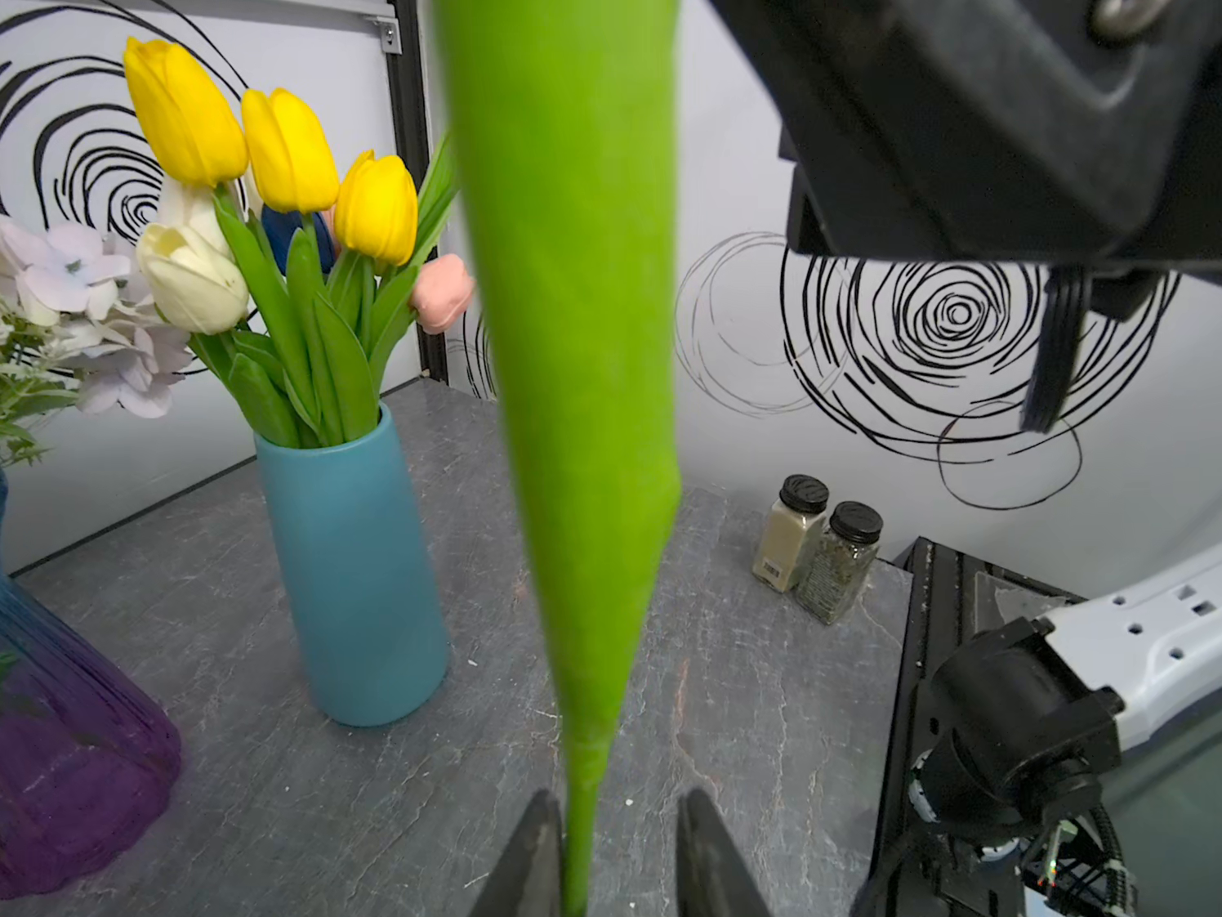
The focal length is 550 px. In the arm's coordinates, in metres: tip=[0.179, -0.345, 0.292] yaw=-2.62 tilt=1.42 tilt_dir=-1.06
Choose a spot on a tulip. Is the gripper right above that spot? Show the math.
Tulip: pixel (292, 158)
Spot straight below the gripper: (623, 806)
Gap right in the picture: about -0.145 m
Gap up in the picture: about 0.219 m
Picture right, in the arm's axes = (cos(yaw), sin(yaw)) = (cos(-2.62), sin(-2.62)) = (-0.867, -0.498)
Picture up, in the arm's axes = (-sin(yaw), cos(yaw)) = (0.498, -0.867)
Move = gap right * picture right + gap up * picture up = -0.145 * (-0.867, -0.498) + 0.219 * (0.498, -0.867) = (0.235, -0.118) m
Target = tip + move = (0.179, -0.345) + (0.235, -0.118) = (0.414, -0.463) m
Length of the move = sqrt(0.235^2 + (-0.118)^2) = 0.263 m
Lined up (within 0.02 m)? 0.263 >= 0.02, so no
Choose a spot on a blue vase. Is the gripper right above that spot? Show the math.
Blue vase: pixel (341, 495)
Spot straight below the gripper: (623, 806)
Gap right in the picture: about -0.146 m
Gap up in the picture: about 0.199 m
Picture right, in the arm's axes = (cos(yaw), sin(yaw)) = (cos(-2.62), sin(-2.62)) = (-0.867, -0.498)
Picture up, in the arm's axes = (-sin(yaw), cos(yaw)) = (0.498, -0.867)
Move = gap right * picture right + gap up * picture up = -0.146 * (-0.867, -0.498) + 0.199 * (0.498, -0.867) = (0.226, -0.100) m
Target = tip + move = (0.179, -0.345) + (0.226, -0.100) = (0.405, -0.445) m
Length of the move = sqrt(0.226^2 + (-0.100)^2) = 0.247 m
Lined up (within 0.02 m)? 0.247 >= 0.02, so no
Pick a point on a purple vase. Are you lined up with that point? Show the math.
Purple vase: pixel (20, 753)
Spot straight below the gripper: (623, 806)
Gap right in the picture: about -0.285 m
Gap up in the picture: about 0.107 m
Picture right, in the arm's axes = (cos(yaw), sin(yaw)) = (cos(-2.62), sin(-2.62)) = (-0.867, -0.498)
Picture up, in the arm's axes = (-sin(yaw), cos(yaw)) = (0.498, -0.867)
Move = gap right * picture right + gap up * picture up = -0.285 * (-0.867, -0.498) + 0.107 * (0.498, -0.867) = (0.300, 0.049) m
Target = tip + move = (0.179, -0.345) + (0.300, 0.049) = (0.479, -0.296) m
Length of the move = sqrt(0.300^2 + 0.049^2) = 0.304 m
Lined up (within 0.02 m)? 0.304 >= 0.02, so no
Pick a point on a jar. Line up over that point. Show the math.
Jar: pixel (793, 533)
Spot straight below the gripper: (623, 806)
Gap right in the picture: about 0.182 m
Gap up in the picture: about 0.349 m
Picture right, in the arm's axes = (cos(yaw), sin(yaw)) = (cos(-2.62), sin(-2.62)) = (-0.867, -0.498)
Picture up, in the arm's axes = (-sin(yaw), cos(yaw)) = (0.498, -0.867)
Move = gap right * picture right + gap up * picture up = 0.182 * (-0.867, -0.498) + 0.349 * (0.498, -0.867) = (0.016, -0.393) m
Target = tip + move = (0.179, -0.345) + (0.016, -0.393) = (0.195, -0.738) m
Length of the move = sqrt(0.016^2 + (-0.393)^2) = 0.393 m
Lined up before the move (within 0.02 m)? 0.393 >= 0.02, so no
